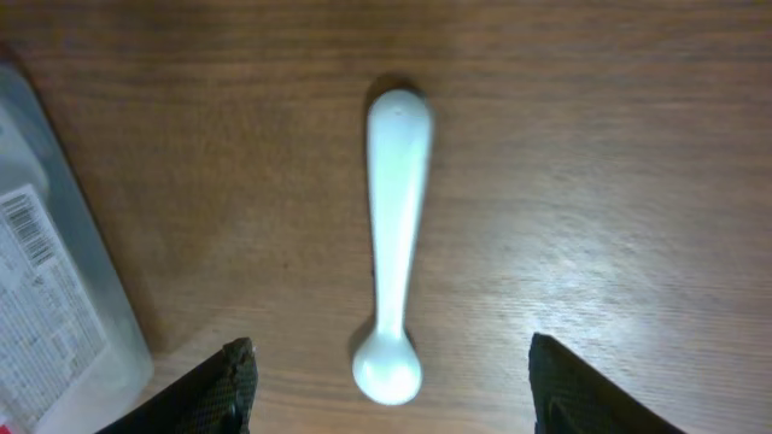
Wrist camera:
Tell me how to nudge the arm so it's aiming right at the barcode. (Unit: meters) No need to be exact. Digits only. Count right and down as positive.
[-0.13, -0.01]
